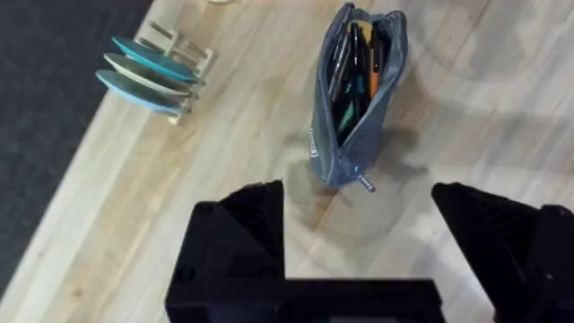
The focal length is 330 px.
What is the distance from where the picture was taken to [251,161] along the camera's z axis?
1.622ft

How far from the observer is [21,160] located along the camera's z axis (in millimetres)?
1652

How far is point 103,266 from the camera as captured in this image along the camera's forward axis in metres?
0.541

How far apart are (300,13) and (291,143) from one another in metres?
0.191

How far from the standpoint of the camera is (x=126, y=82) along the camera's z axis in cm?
41.8

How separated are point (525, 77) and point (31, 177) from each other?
200.7cm

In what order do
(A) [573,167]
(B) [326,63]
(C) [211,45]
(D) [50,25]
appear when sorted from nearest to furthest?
(B) [326,63] < (A) [573,167] < (C) [211,45] < (D) [50,25]

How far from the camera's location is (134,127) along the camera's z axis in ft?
1.749

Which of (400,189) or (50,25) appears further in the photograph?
(50,25)

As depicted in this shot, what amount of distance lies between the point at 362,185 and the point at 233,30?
305 mm

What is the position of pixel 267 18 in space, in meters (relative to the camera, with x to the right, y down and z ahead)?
(-0.025, -0.220, 0.492)

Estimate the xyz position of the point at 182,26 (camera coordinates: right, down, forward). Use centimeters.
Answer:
(-16.2, -21.9, 51.8)

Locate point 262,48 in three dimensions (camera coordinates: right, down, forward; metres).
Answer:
(-0.033, -0.176, 0.494)

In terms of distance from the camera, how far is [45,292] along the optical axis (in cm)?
56.2

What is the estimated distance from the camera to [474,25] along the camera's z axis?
1.438 feet

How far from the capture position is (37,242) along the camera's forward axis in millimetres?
567

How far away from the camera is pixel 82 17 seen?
5.201ft

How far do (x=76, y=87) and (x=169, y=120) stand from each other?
1.405 metres

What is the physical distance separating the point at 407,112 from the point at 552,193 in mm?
207

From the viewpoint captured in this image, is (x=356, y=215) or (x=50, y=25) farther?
(x=50, y=25)

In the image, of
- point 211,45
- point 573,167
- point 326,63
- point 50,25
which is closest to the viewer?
point 326,63

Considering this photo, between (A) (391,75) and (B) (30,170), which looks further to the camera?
(B) (30,170)

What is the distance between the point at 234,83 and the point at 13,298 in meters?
0.542
